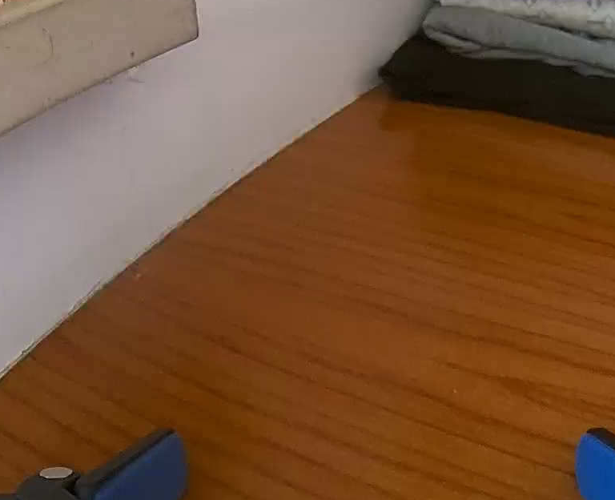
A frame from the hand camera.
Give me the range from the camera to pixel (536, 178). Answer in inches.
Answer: 10.9
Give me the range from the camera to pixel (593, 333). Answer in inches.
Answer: 7.3
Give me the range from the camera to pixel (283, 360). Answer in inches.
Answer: 7.3
